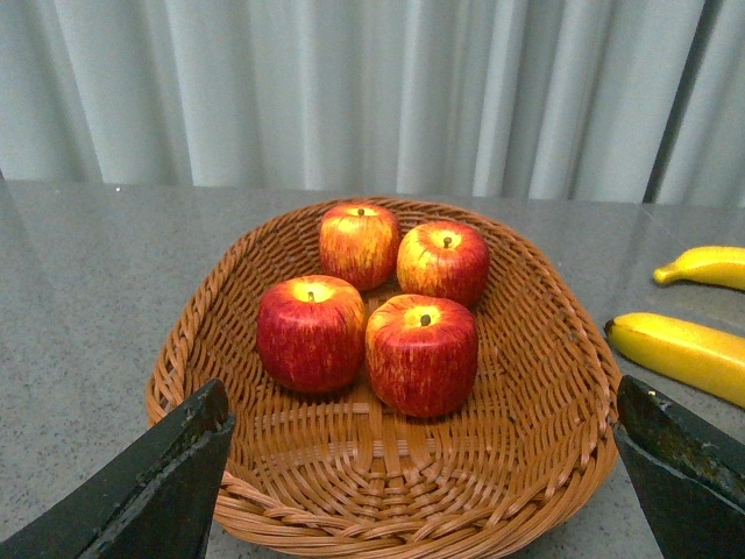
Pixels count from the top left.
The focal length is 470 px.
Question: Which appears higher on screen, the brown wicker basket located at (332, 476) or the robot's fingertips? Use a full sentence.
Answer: In the photo, the robot's fingertips appear higher than the brown wicker basket located at (332, 476).

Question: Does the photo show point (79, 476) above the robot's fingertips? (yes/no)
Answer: No.

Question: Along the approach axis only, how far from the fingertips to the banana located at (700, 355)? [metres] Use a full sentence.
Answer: Ignoring sideways offset, the banana located at (700, 355) is ahead of the fingertips along the gripper's pointing direction by 0.167 metres.

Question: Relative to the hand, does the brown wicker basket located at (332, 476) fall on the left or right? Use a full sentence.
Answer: With the gripper as reference, the brown wicker basket located at (332, 476) sits to the left.

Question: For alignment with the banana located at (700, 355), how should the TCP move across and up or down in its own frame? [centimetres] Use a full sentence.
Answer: The sideways and vertical offset from the gripper's axis to the banana located at (700, 355) is 21.2 centimetres to the right and 12.6 centimetres down.

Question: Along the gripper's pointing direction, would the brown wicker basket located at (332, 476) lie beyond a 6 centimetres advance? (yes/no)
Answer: yes

